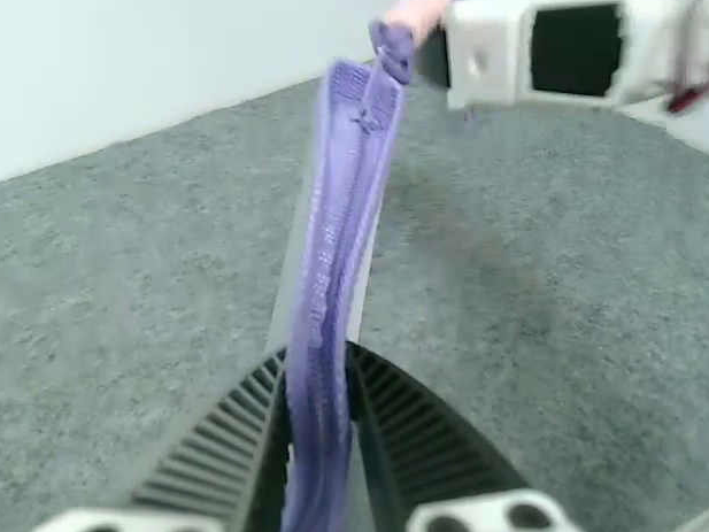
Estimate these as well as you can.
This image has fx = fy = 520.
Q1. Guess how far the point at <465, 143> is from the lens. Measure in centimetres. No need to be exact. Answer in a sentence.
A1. The camera is separated from the point at <465, 143> by 52 cm.

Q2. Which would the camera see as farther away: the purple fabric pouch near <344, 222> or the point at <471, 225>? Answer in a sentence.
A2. Comparing how far the purple fabric pouch near <344, 222> and the point at <471, 225> are from the camera, the farther is the point at <471, 225>.

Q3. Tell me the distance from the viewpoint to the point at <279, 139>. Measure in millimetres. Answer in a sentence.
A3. The estimated depth of the point at <279, 139> from the camera is 497 mm.

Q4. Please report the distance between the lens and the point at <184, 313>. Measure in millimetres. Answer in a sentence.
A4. The z-distance from the camera to the point at <184, 313> is 349 mm.

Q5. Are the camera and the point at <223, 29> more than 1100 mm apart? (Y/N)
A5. N

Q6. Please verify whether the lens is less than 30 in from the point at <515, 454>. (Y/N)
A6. Y

